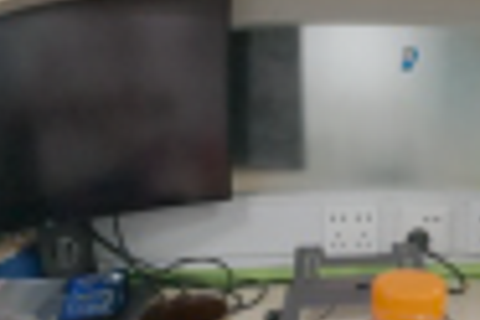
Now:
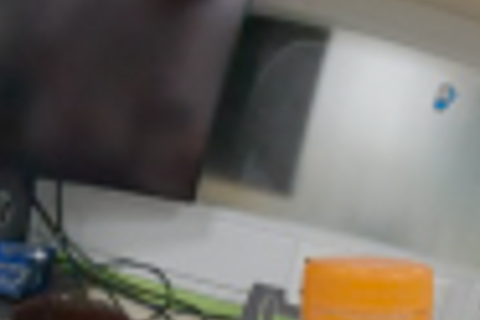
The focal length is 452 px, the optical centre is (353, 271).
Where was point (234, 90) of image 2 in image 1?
[236, 98]
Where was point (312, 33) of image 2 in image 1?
[284, 33]
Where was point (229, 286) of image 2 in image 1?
[276, 254]
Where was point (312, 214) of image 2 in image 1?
[327, 180]
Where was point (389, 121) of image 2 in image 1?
[368, 89]
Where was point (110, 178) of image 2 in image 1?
[160, 199]
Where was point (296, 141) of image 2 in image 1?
[298, 126]
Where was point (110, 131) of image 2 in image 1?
[149, 163]
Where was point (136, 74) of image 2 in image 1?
[155, 113]
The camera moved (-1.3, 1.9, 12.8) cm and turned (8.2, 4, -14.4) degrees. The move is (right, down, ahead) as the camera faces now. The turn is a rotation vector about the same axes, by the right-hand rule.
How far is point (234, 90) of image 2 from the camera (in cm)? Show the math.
Match in image 1: (236, 98)
Lens distortion: too large to triangulate
Depth by eye ≈ 52.9 cm
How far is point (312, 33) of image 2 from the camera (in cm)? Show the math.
Match in image 1: (284, 33)
Lens distortion: too large to triangulate
Depth by eye ≈ 51.6 cm
